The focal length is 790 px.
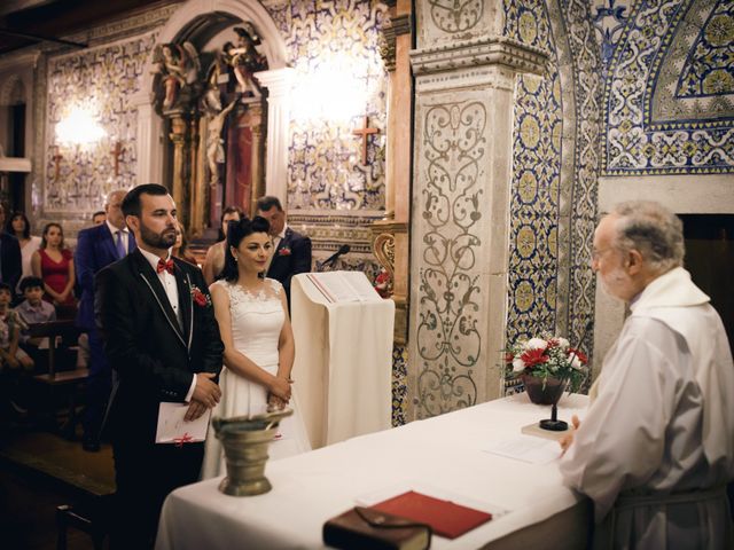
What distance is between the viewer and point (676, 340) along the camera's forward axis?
2.39m

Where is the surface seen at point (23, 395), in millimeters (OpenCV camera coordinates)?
(-3103, 1093, 7094)

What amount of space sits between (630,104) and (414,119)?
146 cm

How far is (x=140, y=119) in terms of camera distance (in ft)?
30.0

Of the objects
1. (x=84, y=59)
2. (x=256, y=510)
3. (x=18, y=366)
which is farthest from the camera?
(x=84, y=59)

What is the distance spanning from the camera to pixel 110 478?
5309 mm

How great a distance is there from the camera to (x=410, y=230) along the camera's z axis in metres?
4.97

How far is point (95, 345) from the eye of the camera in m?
5.89

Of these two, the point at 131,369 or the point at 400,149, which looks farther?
the point at 400,149

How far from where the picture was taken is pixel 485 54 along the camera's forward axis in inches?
173

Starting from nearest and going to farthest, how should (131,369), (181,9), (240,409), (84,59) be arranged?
(131,369) < (240,409) < (181,9) < (84,59)

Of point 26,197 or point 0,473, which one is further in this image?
point 26,197

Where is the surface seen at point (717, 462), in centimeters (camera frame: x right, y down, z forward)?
(107, 57, 239)

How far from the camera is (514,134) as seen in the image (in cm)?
455

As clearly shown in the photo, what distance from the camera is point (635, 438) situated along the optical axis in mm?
2309

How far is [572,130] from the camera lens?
5109mm

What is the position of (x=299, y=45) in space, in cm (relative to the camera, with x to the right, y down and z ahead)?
(-63, -217, 739)

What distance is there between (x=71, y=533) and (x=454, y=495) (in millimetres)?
2817

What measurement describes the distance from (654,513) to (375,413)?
219 cm

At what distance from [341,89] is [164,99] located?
2.89 meters

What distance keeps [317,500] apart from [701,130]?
3.80 m

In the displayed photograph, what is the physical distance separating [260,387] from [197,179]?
521 cm

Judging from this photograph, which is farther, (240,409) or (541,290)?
(541,290)
